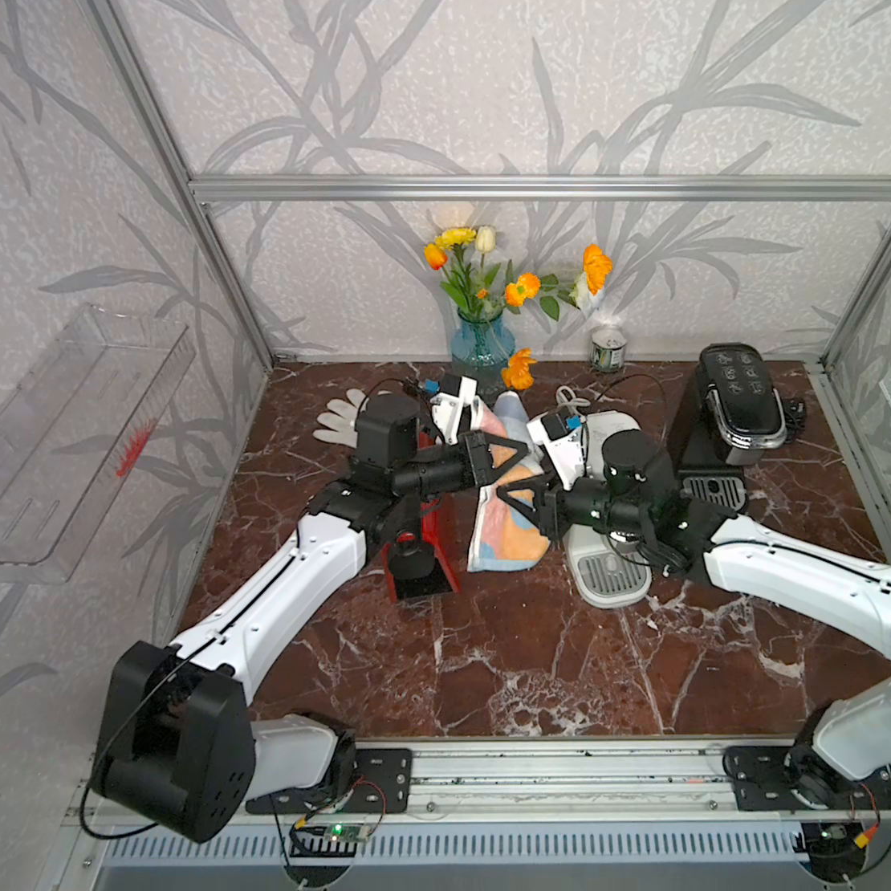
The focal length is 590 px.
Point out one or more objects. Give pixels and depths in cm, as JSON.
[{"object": "small green can", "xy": [608, 347], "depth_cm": 118.0}, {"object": "blue glass vase with flowers", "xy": [482, 342], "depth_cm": 106.8}]
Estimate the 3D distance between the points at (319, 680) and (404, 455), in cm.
41.8
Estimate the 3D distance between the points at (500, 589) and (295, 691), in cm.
32.0
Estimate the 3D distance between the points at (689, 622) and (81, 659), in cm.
82.7
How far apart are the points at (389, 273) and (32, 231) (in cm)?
53.8
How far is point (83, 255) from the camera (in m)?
0.77
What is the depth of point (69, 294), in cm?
74.5
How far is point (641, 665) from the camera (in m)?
0.85
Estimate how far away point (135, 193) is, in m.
0.86
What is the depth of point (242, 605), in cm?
47.3
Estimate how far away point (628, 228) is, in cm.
105.1
